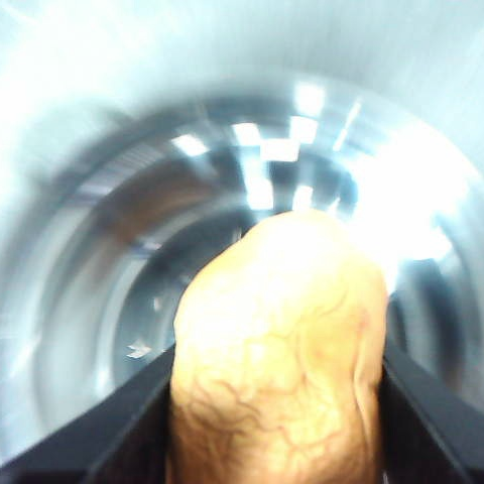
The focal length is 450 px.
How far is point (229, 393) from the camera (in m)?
0.082
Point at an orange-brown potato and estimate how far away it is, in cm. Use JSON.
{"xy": [280, 322], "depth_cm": 8.6}
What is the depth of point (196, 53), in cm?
42.3
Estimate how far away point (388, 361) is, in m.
0.107
